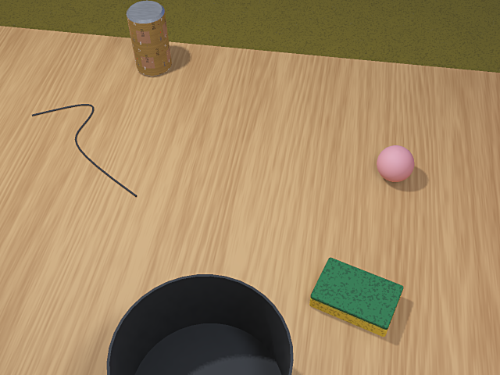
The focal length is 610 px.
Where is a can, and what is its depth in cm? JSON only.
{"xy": [149, 37], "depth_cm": 106.4}
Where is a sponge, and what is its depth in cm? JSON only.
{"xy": [356, 296], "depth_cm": 80.2}
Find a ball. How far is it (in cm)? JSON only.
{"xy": [395, 163], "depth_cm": 92.2}
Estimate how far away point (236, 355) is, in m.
0.78
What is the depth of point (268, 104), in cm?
108.2
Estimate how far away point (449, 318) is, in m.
0.81
